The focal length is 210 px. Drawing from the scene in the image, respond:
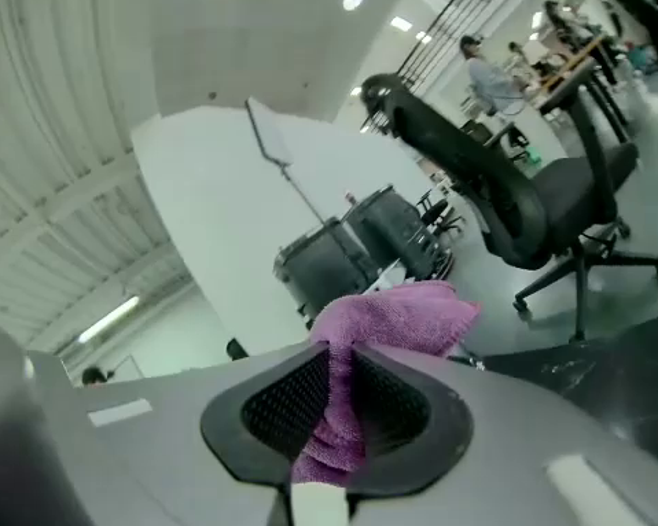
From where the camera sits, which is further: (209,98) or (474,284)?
(209,98)

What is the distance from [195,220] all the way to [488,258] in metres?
2.094

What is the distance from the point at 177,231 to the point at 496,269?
204.7 centimetres

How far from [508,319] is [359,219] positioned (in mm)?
1380

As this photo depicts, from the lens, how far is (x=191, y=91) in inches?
126.72

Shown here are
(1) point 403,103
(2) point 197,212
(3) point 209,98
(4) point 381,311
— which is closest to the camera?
(4) point 381,311

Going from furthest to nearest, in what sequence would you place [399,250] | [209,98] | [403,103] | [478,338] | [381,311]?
[209,98] > [399,250] > [478,338] > [403,103] > [381,311]

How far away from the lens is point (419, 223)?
1918mm

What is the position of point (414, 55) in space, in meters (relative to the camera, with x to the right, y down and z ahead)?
(1.972, -4.862, 3.323)

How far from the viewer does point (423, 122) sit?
1.461 feet

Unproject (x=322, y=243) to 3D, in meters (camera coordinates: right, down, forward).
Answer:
(-0.045, -0.124, 1.346)

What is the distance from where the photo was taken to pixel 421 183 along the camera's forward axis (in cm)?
330.4

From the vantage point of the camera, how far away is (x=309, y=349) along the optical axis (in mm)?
102

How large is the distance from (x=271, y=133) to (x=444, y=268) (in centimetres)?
174.7

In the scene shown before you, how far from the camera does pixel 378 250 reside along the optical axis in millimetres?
1870

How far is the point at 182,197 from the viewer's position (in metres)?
1.160

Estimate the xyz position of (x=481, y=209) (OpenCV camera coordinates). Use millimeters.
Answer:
(508, -171, 583)

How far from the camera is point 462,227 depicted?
8.121 feet

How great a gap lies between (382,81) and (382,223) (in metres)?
1.332

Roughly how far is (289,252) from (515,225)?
1.133 m

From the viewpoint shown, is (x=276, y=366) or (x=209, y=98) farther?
(x=209, y=98)

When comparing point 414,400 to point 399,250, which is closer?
point 414,400

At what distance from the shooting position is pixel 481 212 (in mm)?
586
